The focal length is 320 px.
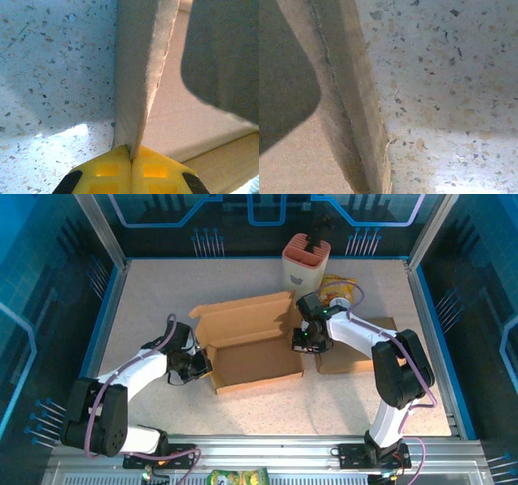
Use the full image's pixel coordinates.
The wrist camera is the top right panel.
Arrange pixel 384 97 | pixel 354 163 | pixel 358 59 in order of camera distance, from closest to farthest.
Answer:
pixel 354 163 → pixel 358 59 → pixel 384 97

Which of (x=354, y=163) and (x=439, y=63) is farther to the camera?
(x=439, y=63)

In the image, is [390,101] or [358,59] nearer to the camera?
[358,59]

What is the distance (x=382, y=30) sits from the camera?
0.115 meters

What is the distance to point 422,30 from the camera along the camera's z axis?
112 millimetres

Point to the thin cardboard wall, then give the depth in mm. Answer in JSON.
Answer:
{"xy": [345, 94], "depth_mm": 79}

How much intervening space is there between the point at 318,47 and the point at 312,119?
0.200 ft

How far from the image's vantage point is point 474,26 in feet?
0.353

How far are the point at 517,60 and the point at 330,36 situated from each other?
0.065 m

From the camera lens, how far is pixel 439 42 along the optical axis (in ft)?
0.367

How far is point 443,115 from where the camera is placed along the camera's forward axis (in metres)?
0.118

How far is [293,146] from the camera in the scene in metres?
0.135

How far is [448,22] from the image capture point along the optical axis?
0.109 meters

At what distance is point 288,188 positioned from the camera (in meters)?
0.142

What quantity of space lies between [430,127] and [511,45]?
0.134ft

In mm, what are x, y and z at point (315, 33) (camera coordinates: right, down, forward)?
(-17, -15, 72)

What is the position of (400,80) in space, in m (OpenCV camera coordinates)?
(0.004, -0.006, 0.119)

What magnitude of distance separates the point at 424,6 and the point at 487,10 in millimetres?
21
